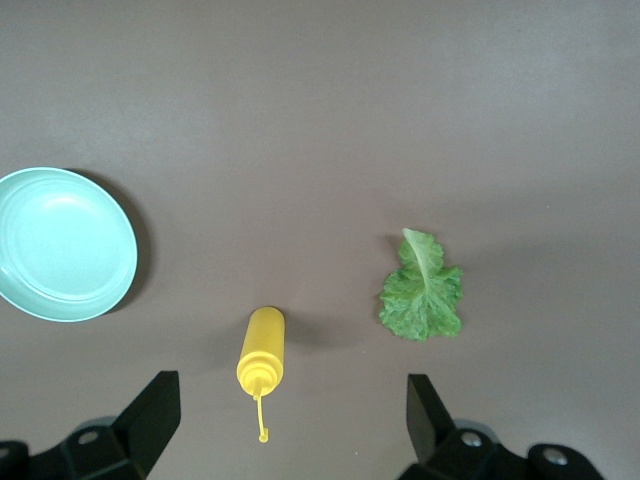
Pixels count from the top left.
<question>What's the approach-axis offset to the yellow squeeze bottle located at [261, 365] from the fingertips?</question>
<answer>approx. 21.5 cm</answer>
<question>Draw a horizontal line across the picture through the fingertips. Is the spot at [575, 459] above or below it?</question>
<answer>below</answer>
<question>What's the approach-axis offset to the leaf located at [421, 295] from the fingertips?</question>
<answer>approx. 33.5 cm</answer>
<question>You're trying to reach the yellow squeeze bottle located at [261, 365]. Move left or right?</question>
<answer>left</answer>
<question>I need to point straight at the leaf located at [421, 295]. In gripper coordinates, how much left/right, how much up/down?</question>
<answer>14.3 cm right; 4.9 cm down</answer>
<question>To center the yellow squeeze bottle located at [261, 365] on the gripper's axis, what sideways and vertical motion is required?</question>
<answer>4.8 cm left; 9.0 cm down</answer>
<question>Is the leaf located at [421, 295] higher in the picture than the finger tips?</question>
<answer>yes</answer>
